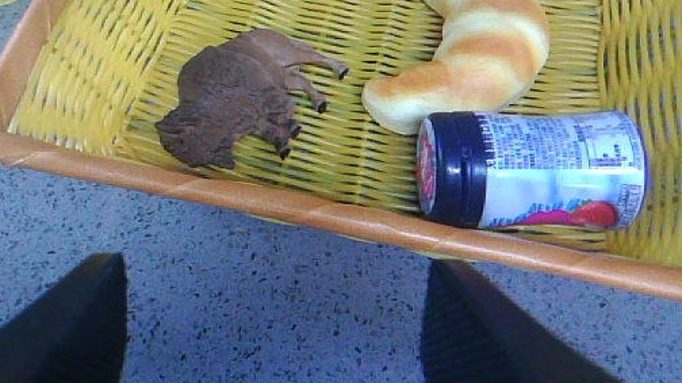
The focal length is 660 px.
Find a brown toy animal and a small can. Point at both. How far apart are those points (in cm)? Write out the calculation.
Brown toy animal: at (234, 84), depth ≈ 28.8 cm
Small can: at (493, 171), depth ≈ 25.5 cm
Difference across the image ≈ 10.7 cm
Depth difference = 28.8 - 25.5 = 3.3 cm
Total distance = sqrt(difference across the image^2 + depth difference^2) = sqrt(10.7^2 + 3.3^2) = 11.2 cm
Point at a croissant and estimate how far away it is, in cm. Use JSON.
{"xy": [493, 50], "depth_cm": 29.6}
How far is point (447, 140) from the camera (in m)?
0.264
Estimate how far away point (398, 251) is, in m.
0.289
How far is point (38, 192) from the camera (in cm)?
30.2
